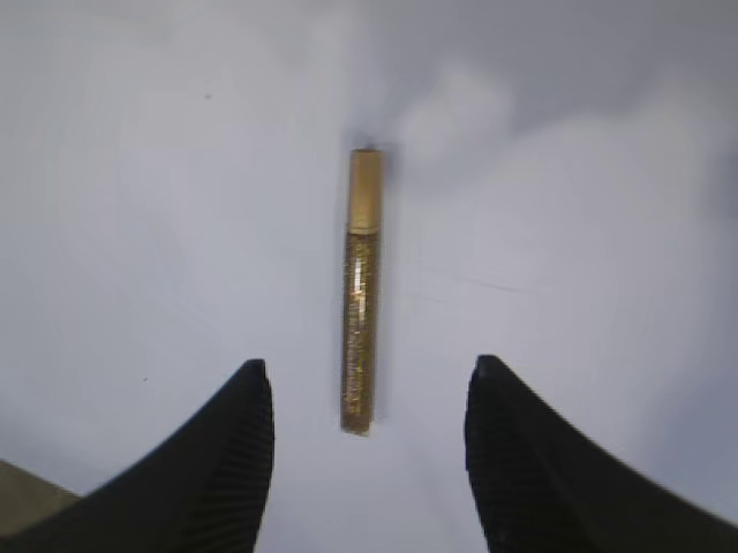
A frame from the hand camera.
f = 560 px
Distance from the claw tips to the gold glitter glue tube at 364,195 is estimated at 11.1 centimetres.
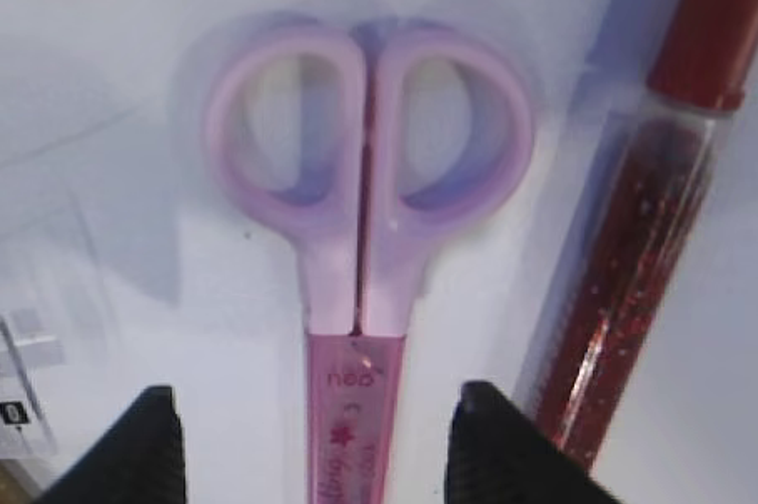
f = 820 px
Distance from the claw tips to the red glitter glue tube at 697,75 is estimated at 7.4 centimetres.
